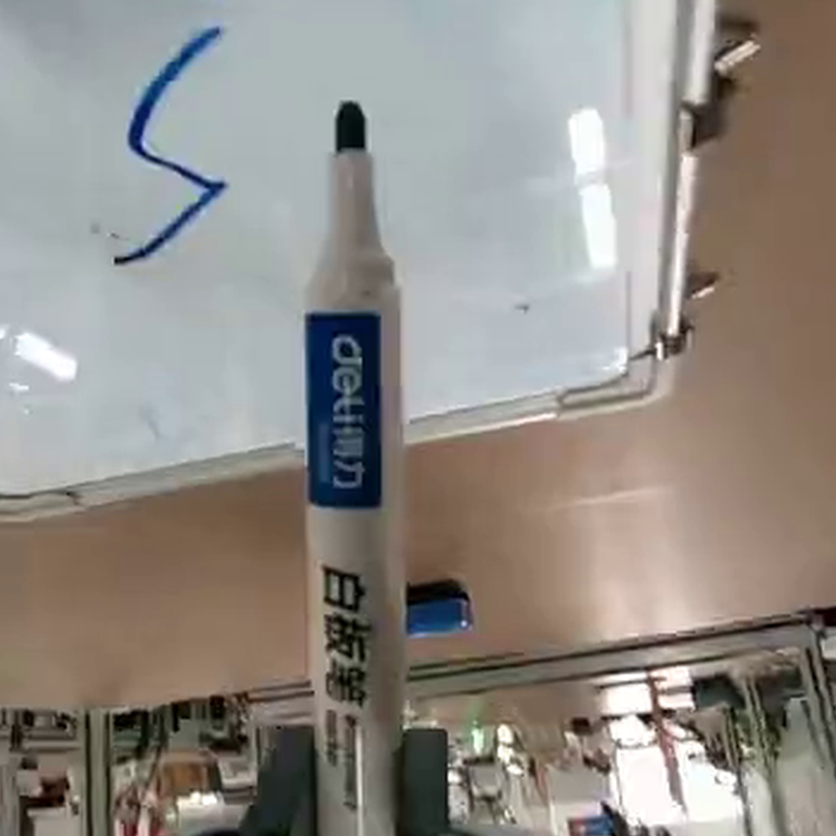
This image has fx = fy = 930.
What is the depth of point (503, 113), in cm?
20.6
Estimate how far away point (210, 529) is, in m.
0.501
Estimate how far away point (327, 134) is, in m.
0.207
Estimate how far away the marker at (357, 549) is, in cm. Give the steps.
True size ≈ 1.4 cm
Edge pixels: (308, 550), (403, 549)
Size in pixels = √((403 - 308)² + (550 - 549)²) = 95 px
Distance from the camera = focal length · true size / size in pixels = 930 · 1.4 / 95 = 13.7 cm
